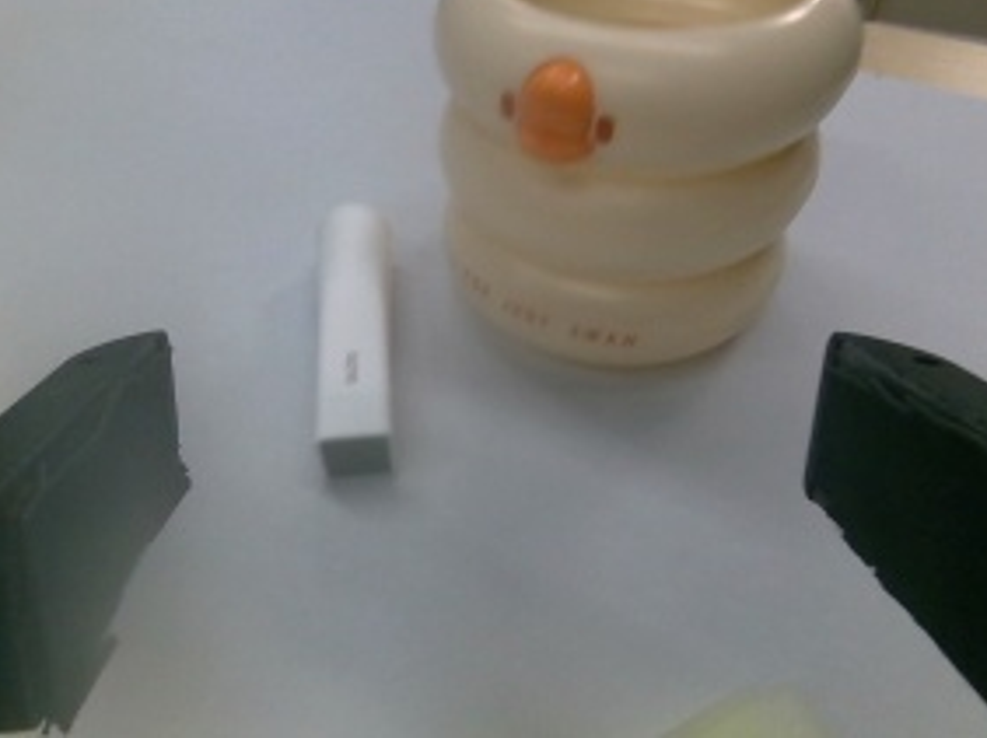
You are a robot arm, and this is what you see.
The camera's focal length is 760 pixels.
### Does the white stick at pixel x=355, y=337 surpass 0.8 cm in width? Reply YES or NO.
YES

### Could you estimate how far the holder at pixel x=638, y=134 is from the camera in cm? Round it. Just the number.
16

